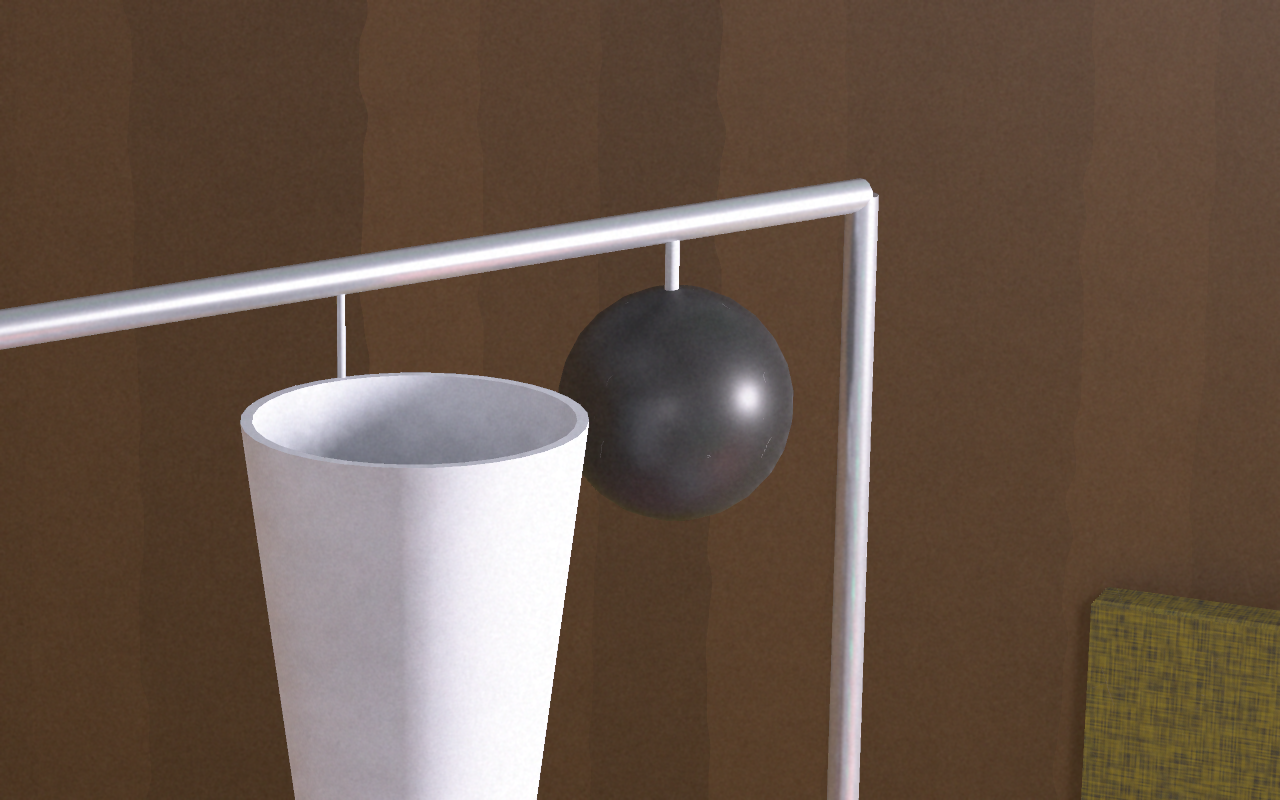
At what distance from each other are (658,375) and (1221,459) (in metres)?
2.600

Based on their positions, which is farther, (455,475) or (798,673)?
(798,673)

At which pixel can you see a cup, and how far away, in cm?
(415, 577), 84.6 cm

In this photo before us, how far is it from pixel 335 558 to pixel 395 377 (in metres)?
0.081

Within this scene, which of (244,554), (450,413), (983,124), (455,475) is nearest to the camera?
(455,475)

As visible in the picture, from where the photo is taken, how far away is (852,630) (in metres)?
1.043

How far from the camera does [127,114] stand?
3.554 meters

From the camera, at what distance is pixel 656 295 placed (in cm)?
97.2

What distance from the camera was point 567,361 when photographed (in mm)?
979

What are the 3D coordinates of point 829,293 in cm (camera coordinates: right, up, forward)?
(19.1, 10.7, 350.0)

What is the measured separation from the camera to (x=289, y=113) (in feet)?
11.580

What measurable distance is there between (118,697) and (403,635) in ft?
9.616

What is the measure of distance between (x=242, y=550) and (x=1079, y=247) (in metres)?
0.933

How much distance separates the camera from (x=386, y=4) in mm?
3486

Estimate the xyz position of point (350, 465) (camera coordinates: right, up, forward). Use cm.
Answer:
(-7.0, -1.6, 83.7)

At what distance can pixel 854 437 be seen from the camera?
1.027m

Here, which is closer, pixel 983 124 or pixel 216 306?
pixel 216 306

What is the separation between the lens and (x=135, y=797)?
3.756m
